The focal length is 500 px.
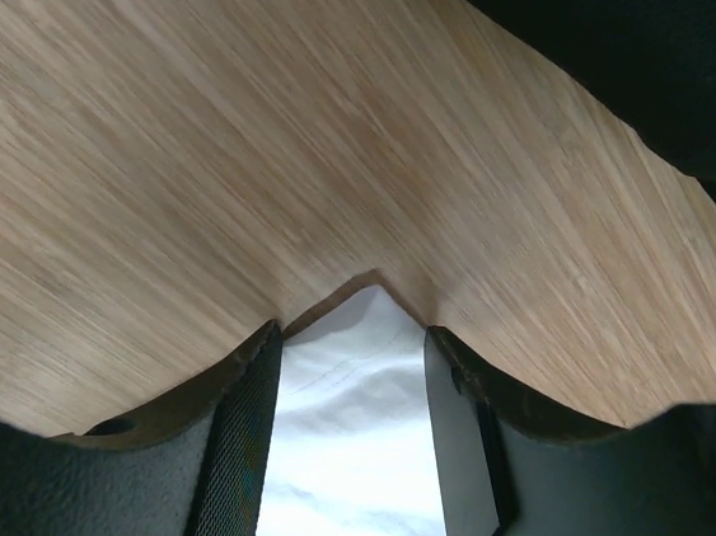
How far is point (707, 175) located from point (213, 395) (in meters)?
0.12

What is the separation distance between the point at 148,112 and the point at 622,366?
16.3cm

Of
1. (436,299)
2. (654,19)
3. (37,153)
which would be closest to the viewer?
(654,19)

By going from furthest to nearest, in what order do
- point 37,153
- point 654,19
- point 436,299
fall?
point 436,299 > point 37,153 > point 654,19

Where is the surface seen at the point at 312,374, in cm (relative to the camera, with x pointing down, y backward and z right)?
(3.4, -16.1, -1.5)

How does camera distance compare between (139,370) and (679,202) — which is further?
(139,370)

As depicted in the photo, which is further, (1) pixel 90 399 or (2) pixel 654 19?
(1) pixel 90 399

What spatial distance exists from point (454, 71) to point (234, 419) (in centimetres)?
8.9

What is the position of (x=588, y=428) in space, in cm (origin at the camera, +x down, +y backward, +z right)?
(2.3, -6.9, 3.2)

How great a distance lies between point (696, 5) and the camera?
3.50 inches

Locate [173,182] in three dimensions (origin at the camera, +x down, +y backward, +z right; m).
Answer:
(-0.022, -0.126, -0.046)

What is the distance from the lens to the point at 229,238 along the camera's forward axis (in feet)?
0.44

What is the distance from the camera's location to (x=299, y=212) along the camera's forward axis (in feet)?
0.43

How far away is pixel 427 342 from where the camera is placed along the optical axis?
14.0 centimetres

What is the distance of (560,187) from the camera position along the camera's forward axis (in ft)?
0.43

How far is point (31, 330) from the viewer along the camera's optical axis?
148mm

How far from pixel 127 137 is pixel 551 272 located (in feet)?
0.39

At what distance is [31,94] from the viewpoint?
114 mm

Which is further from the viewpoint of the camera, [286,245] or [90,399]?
[90,399]

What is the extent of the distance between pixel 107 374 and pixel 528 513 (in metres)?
0.14

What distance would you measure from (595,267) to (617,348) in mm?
36

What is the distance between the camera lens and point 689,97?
98 mm

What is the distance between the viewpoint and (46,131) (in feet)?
0.39
